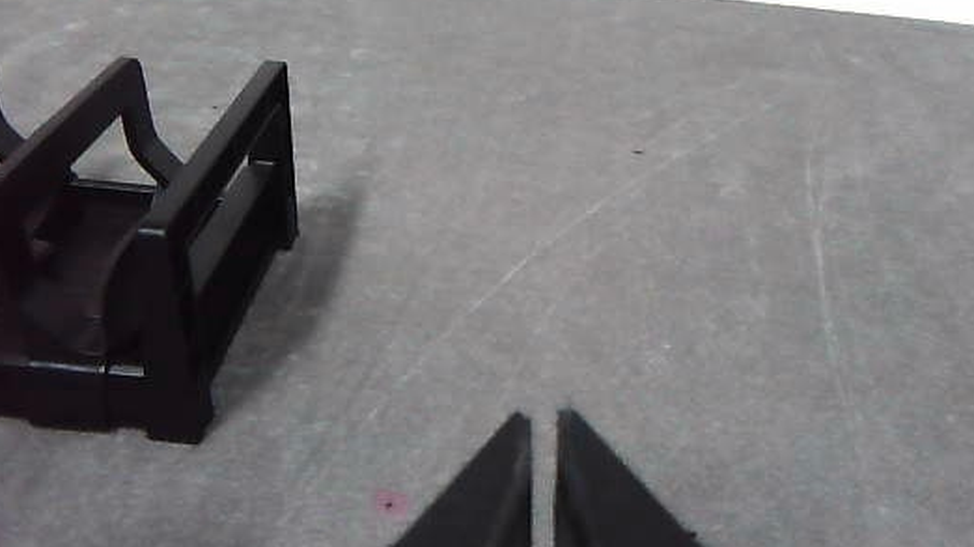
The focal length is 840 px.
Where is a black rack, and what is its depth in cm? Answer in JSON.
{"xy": [64, 301], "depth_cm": 25.5}
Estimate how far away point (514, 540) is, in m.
0.097
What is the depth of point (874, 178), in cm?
46.1
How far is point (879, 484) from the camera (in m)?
0.278
